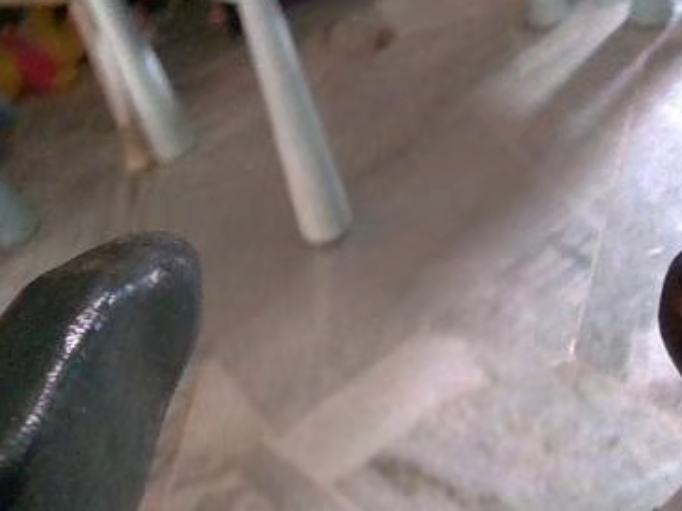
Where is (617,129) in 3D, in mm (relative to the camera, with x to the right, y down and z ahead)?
(440, -200, 1171)

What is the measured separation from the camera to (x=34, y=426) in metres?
0.062

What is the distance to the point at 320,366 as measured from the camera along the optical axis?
1008mm

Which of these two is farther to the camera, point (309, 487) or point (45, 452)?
point (309, 487)

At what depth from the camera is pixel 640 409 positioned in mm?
853

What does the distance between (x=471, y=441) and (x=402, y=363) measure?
0.142m

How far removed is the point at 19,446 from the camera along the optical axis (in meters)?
0.061

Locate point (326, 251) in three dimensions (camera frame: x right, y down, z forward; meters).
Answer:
(-0.021, -0.006, 1.153)

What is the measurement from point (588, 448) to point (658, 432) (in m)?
0.080

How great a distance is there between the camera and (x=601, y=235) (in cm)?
103.5

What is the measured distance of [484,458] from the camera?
34.07 inches

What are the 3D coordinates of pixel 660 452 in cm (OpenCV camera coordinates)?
(35.0, 21.6, 81.6)

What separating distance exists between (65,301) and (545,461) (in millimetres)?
842

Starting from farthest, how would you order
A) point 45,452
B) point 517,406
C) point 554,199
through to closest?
1. point 554,199
2. point 517,406
3. point 45,452

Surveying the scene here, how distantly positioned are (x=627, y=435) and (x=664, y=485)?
6.6cm

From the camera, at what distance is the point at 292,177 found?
1.097 meters

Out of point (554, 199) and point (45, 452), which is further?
point (554, 199)

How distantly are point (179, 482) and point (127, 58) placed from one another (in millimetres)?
708

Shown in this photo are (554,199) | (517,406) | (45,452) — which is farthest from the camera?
(554,199)

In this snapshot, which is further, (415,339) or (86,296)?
(415,339)

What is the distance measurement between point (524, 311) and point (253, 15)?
50.7cm

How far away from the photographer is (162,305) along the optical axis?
88mm

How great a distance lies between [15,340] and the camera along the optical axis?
0.230ft
